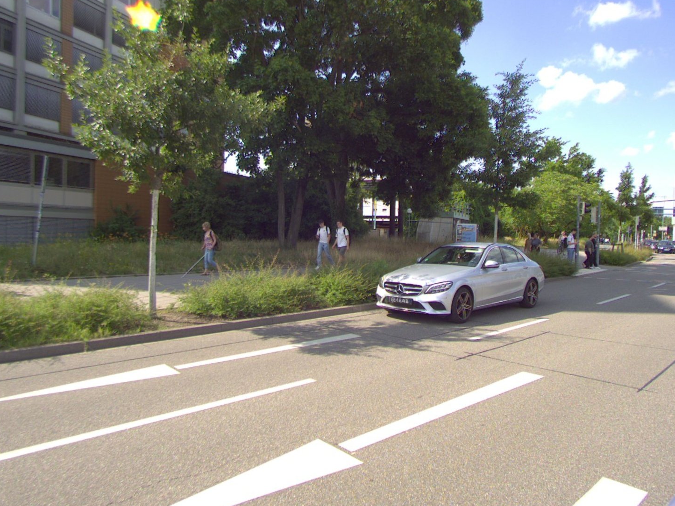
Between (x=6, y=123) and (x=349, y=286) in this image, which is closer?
(x=349, y=286)

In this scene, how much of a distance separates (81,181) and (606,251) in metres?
28.9

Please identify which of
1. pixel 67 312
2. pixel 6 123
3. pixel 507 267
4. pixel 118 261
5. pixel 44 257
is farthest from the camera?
pixel 6 123

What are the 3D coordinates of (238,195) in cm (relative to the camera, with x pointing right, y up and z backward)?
(-670, 378, -3141)

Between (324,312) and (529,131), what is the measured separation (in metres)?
10.1

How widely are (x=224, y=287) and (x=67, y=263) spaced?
730 centimetres

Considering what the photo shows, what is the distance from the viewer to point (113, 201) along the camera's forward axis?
24.0 meters

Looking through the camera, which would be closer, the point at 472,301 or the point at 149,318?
the point at 149,318

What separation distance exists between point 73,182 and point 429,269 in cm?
2024

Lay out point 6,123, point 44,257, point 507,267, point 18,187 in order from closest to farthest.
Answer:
point 507,267 < point 44,257 < point 18,187 < point 6,123

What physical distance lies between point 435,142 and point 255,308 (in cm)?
1503

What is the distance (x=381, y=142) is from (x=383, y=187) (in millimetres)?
4037

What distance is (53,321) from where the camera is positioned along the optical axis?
6.33m

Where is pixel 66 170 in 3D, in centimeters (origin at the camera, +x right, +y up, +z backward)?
(-1289, 379, -2202)

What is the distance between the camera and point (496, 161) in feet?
49.7

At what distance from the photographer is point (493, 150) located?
15.0 meters

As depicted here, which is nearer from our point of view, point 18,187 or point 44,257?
point 44,257

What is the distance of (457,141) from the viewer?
1878 cm

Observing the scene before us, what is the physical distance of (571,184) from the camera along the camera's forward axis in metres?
48.8

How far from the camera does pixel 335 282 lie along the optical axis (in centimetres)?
997

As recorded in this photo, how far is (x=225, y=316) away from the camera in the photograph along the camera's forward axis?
8287 mm

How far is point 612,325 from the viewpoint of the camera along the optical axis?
27.0 feet

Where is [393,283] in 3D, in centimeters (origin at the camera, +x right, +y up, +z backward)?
(109, -56, -895)
